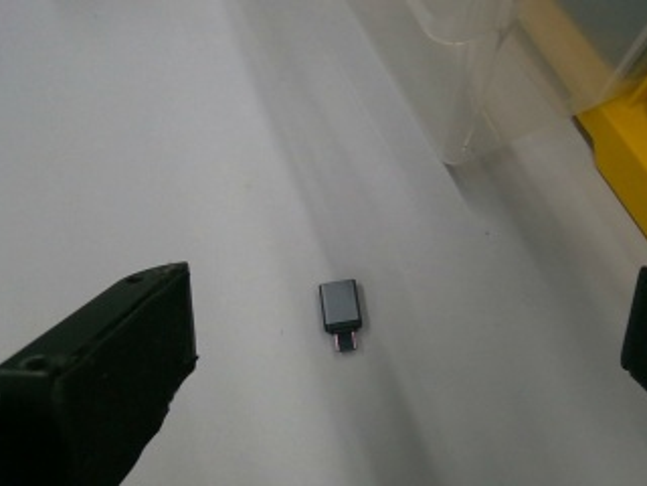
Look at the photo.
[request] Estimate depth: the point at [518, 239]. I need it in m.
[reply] 0.175 meters
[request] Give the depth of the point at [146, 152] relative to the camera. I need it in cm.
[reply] 20.6 centimeters
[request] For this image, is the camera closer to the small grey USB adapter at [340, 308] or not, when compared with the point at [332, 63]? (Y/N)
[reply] Y
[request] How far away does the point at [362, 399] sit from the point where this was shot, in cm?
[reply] 15.9 centimeters
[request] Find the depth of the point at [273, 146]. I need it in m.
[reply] 0.201 meters
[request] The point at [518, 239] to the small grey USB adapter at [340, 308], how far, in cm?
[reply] 7.9 centimeters
